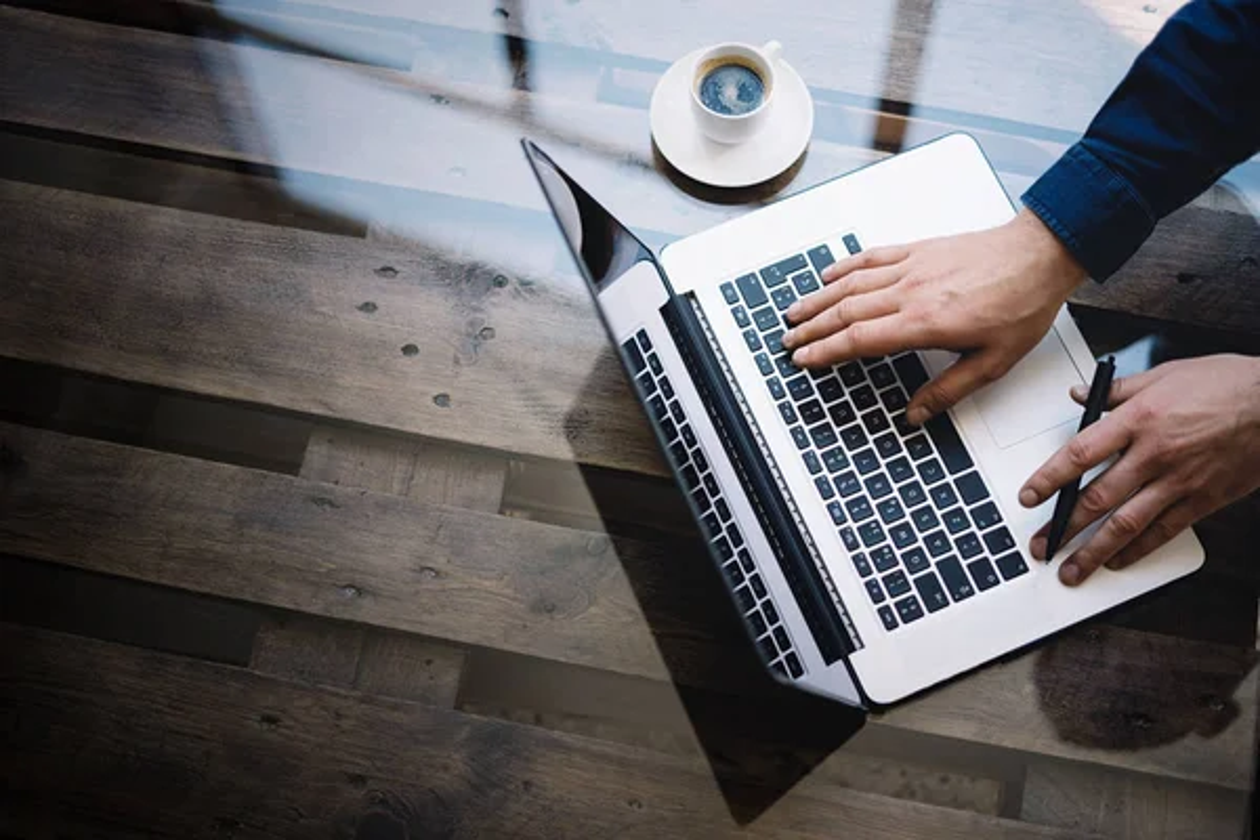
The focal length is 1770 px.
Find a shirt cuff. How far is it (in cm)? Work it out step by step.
Pixel: (1090, 211)
Endpoints: (1051, 166), (1130, 255)
Size in pixels = √((1130 − 1051)² + (255 − 166)²) = 119 px
True size ≈ 8.0 cm
Depth = focal length × true size / size in pixels = 1770 × 8.0 / 119 = 119.0 cm
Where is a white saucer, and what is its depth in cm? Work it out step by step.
Pixel: (723, 156)
Endpoints: (652, 127), (809, 135)
Size in pixels = √((809 − 652)² + (135 − 127)²) = 157 px
True size ≈ 11.6 cm
Depth = focal length × true size / size in pixels = 1770 × 11.6 / 157 = 130.8 cm
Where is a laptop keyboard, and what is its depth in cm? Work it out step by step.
Pixel: (878, 460)
Endpoints: (757, 276), (967, 595)
Size in pixels = √((967 − 757)² + (595 − 276)²) = 382 px
True size ≈ 26.3 cm
Depth = focal length × true size / size in pixels = 1770 × 26.3 / 382 = 121.9 cm
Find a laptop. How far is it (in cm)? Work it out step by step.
Pixel: (838, 444)
Endpoints: (530, 141), (1009, 652)
Size in pixels = √((1009 − 530)² + (652 − 141)²) = 700 px
True size ≈ 48.0 cm
Depth = focal length × true size / size in pixels = 1770 × 48.0 / 700 = 121.4 cm
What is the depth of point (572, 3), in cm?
136.5
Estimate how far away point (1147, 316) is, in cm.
129.6
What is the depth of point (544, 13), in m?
1.363
